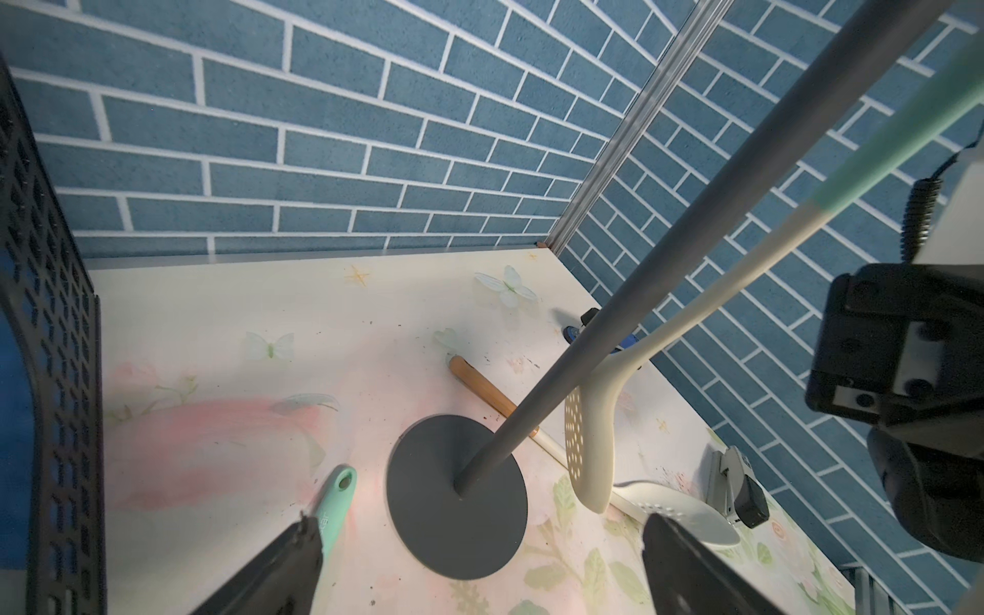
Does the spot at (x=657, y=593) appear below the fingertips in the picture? yep
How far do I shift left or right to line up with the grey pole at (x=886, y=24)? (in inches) right by 4.7
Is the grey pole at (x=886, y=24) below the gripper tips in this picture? nope
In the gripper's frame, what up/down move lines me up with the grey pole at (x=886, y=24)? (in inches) up by 4.6
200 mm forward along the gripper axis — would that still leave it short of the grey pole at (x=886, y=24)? nope
